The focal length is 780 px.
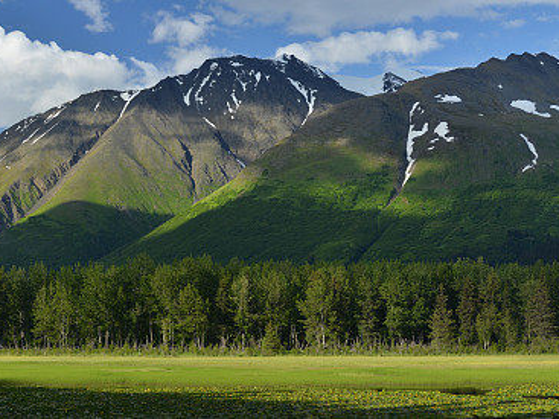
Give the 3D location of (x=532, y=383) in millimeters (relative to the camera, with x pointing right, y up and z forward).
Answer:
(24349, -16713, 74133)

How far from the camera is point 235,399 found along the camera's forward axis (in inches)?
2310

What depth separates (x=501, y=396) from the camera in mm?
60213

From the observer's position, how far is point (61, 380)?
7816 cm

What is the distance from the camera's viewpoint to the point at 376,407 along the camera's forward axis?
52935mm

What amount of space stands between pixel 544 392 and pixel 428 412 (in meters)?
19.1

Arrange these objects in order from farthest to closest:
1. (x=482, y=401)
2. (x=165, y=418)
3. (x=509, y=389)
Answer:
(x=509, y=389) > (x=482, y=401) > (x=165, y=418)

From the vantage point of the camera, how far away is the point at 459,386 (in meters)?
70.7

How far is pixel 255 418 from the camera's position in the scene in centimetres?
4717

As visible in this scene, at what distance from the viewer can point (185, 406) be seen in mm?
54713

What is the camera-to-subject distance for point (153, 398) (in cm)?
6022

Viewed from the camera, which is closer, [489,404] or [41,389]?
[489,404]

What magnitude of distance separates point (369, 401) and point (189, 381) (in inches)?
1001

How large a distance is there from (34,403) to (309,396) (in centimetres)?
2057

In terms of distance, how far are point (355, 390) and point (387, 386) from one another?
640cm

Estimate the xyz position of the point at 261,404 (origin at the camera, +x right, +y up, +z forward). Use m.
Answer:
(-1.29, -13.87, 55.20)

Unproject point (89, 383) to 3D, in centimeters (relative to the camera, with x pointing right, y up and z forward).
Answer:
(-1829, -1670, 7496)

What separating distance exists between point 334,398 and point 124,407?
16.1m

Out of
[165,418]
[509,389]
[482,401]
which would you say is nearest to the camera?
[165,418]

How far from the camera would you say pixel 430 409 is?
170ft

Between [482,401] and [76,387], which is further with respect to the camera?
[76,387]

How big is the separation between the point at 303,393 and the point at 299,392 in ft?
4.92
